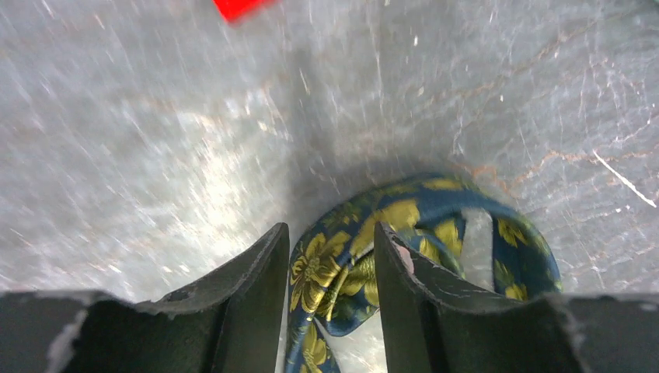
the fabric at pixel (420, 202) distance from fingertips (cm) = 5.1
